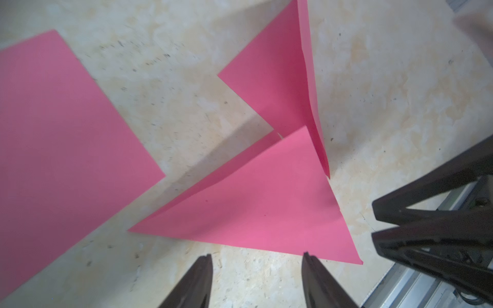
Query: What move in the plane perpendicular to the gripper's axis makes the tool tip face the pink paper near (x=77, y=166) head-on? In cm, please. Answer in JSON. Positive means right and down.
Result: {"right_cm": -16.4, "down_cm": -1.0}
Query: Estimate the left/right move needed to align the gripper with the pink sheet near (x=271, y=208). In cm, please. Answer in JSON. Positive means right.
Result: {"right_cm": 2.4}
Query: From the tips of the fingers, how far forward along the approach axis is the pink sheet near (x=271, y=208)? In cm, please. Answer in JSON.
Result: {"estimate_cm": 9.0}
